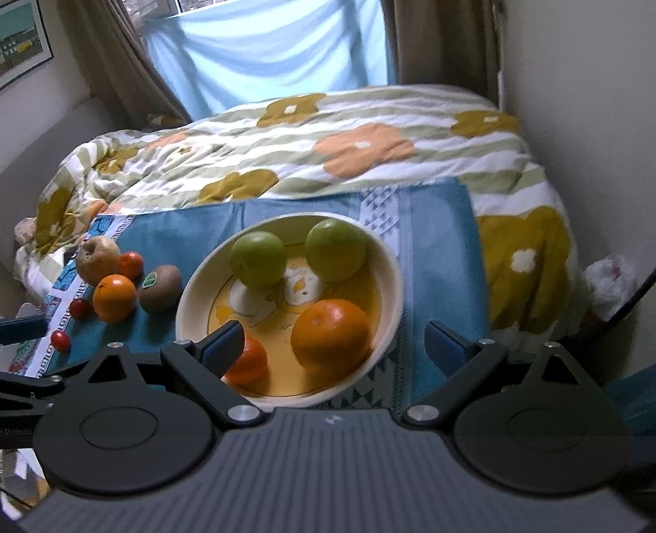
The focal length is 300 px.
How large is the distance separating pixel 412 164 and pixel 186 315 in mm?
650

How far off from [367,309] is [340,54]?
147.9cm

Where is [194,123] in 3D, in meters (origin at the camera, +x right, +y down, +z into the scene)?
(-0.669, -0.625, 1.290)

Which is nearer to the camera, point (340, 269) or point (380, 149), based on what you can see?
point (340, 269)

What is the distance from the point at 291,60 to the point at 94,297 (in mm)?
1486

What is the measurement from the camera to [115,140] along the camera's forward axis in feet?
4.046

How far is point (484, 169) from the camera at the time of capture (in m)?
0.637

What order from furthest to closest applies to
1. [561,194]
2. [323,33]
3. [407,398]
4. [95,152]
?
[323,33] > [95,152] > [561,194] > [407,398]

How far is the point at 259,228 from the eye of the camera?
316mm

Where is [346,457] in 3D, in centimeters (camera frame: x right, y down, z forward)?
(0.3, 3.6, 4.5)

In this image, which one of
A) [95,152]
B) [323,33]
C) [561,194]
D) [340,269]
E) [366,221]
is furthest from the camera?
[323,33]

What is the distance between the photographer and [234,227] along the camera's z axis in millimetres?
378

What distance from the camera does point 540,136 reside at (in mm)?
839

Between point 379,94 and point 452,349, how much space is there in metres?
1.141

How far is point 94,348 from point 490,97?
154.1 cm

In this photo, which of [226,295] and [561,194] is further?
[561,194]

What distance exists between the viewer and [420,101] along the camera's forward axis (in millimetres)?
968

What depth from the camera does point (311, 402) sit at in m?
0.181

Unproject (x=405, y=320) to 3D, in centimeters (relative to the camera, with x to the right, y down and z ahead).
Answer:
(6.0, 5.7, 24.2)

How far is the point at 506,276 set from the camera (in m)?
0.457

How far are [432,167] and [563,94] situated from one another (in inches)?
20.54

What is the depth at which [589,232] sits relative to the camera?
2.044 ft

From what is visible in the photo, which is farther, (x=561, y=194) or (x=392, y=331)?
(x=561, y=194)
